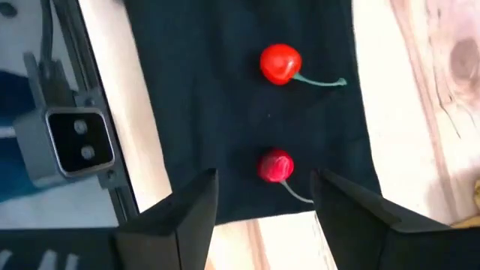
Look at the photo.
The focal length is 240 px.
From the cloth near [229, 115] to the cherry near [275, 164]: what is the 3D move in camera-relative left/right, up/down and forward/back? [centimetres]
right 3.0 centimeters; down 3.1 centimeters; back 1.1 centimeters

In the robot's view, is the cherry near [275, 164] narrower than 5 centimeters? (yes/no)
yes

